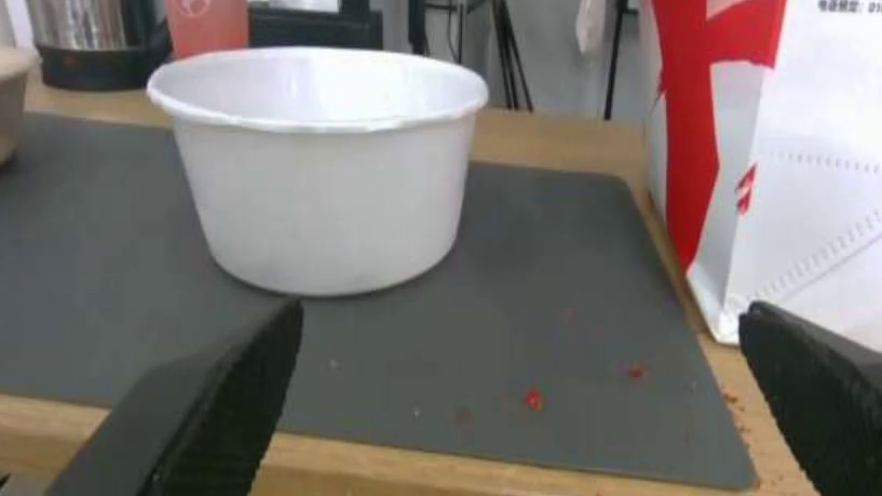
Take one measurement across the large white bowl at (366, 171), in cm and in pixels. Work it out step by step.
Real span ≈ 18.2 cm
Edges: (184, 171), (467, 171)
Span in pixels = 467 - 184 = 283 px
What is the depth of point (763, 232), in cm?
31.3
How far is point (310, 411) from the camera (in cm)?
26.2
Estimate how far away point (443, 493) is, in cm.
23.1
